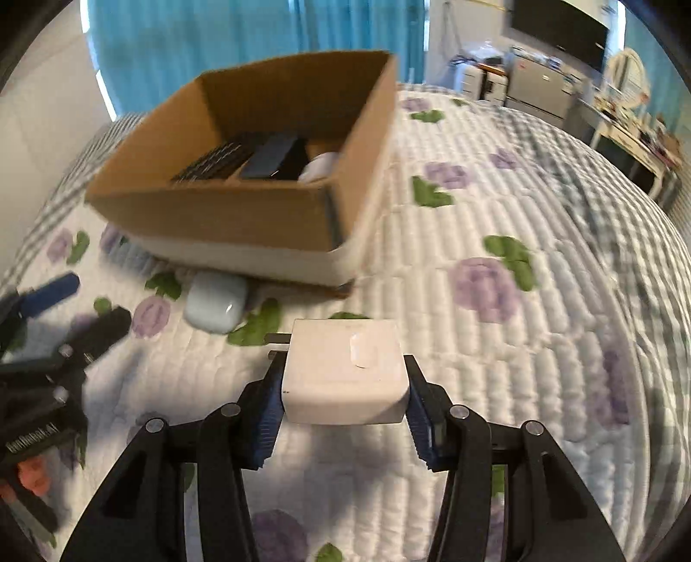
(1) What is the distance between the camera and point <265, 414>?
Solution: ~74 mm
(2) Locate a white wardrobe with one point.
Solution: I can't see the white wardrobe here.
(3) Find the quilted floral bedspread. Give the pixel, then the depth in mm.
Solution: <496, 346>, 134 mm
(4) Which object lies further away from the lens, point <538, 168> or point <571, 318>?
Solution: point <538, 168>
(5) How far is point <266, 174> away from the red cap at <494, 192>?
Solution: There isn't a red cap in this view.
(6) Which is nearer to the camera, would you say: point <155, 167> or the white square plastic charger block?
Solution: the white square plastic charger block
